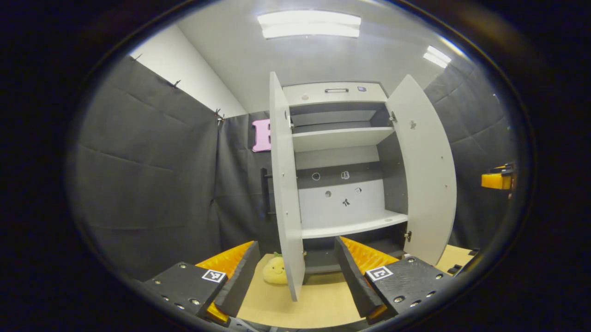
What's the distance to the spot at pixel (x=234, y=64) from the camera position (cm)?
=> 149.4 cm
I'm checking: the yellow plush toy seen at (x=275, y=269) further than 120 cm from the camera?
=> No
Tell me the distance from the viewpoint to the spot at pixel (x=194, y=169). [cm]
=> 85.2 cm
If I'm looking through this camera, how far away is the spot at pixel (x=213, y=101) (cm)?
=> 154.2 cm
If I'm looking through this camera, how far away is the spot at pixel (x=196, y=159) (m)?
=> 0.890 m
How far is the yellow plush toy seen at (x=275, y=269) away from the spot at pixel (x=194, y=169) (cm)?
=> 86.4 cm
